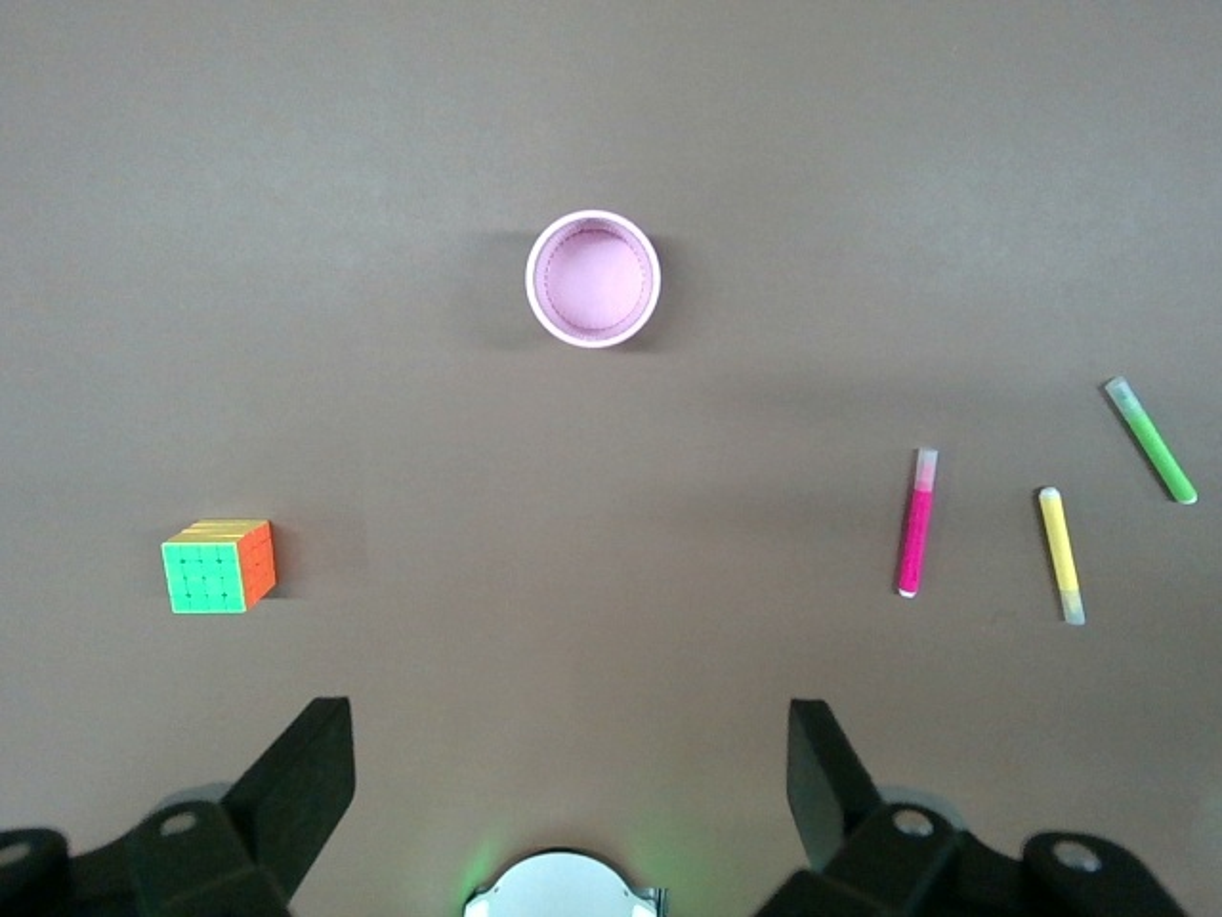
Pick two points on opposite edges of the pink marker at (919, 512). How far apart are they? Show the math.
Physical size ~ 13.0 cm
Endpoints: (906, 597), (929, 450)
Size in pixels = sqrt((929 - 906)**2 + (597 - 450)**2) = 149 px
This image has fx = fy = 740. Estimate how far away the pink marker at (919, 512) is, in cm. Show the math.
Distance = focal length * physical size / size in pixels = 740 * 13.0 / 149 = 64.6 cm
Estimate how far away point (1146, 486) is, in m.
0.636
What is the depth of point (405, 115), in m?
0.557
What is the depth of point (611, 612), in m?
0.656
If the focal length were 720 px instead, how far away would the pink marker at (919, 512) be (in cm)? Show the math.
Distance = focal length * physical size / size in pixels = 720 * 13.0 / 149 = 62.8 cm
